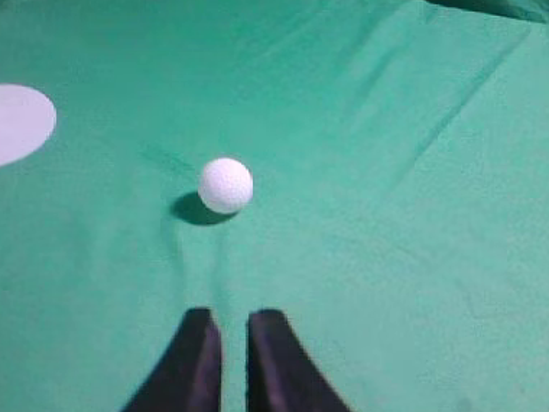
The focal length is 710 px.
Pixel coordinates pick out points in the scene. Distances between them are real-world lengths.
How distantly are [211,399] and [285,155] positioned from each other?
488 mm

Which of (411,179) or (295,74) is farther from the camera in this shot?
(295,74)

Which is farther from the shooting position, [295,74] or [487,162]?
[295,74]

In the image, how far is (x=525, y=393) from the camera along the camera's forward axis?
0.393m

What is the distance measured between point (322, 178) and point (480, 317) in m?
0.165

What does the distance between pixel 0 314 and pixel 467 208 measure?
326mm

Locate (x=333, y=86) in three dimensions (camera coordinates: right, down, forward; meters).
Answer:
(0.054, -0.110, 0.649)

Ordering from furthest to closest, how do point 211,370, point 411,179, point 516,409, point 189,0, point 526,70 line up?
point 189,0
point 526,70
point 411,179
point 516,409
point 211,370

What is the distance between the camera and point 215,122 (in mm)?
624

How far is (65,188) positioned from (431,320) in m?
0.307

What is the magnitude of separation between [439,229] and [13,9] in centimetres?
63.0

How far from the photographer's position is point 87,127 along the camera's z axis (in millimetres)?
640

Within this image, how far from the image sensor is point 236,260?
48.9 cm

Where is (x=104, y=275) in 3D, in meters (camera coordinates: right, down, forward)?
(-0.117, 0.048, 0.490)

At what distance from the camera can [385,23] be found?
0.731 m

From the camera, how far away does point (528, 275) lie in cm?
45.6

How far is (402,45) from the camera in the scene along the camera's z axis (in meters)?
0.694

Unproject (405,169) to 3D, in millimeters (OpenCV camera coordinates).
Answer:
(99, -28, 545)

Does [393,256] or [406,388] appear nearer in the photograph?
[406,388]

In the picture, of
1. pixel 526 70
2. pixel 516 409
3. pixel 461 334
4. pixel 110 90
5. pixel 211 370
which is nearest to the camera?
pixel 211 370

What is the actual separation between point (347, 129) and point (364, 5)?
9.33 inches

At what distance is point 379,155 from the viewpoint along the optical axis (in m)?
0.563

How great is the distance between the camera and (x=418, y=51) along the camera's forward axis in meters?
0.681
